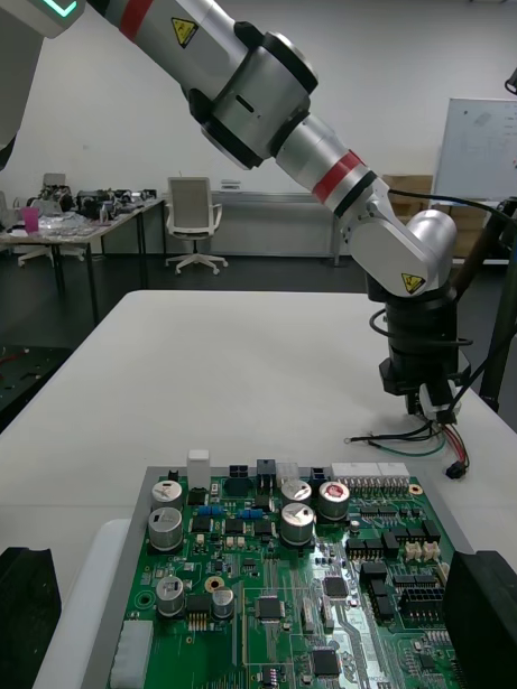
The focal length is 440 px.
From where the camera sits, does the point at (34, 222) lie nearer than the point at (232, 295)? Return a boolean. false
Tell me how far it is between the point at (494, 441) and the point at (409, 489). Answer in feet. Tell me briefly. Close to 1.3 feet.
is the point at (15, 360) behind the point at (409, 489) depth-wise
Return a boolean. true
